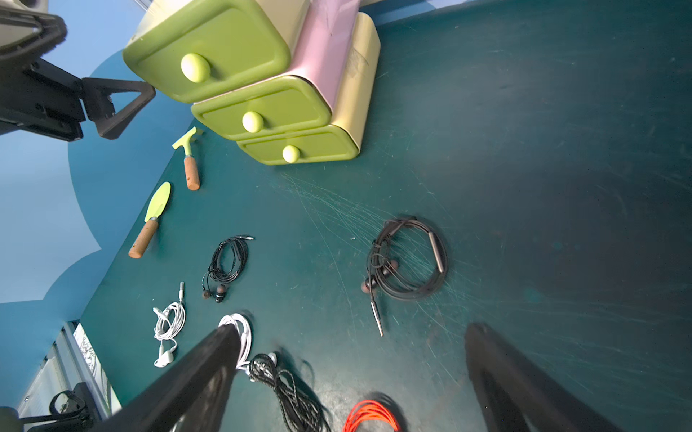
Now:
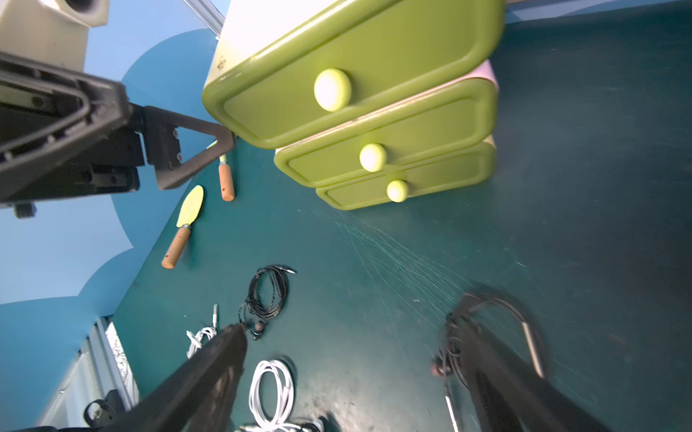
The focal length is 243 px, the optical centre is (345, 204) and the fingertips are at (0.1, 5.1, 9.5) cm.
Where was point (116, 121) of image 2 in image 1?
[59, 37]
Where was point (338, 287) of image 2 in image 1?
[290, 242]
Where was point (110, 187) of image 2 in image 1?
[58, 129]
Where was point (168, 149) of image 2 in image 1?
[105, 107]
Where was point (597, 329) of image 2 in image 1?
[482, 228]
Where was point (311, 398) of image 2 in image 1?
[268, 338]
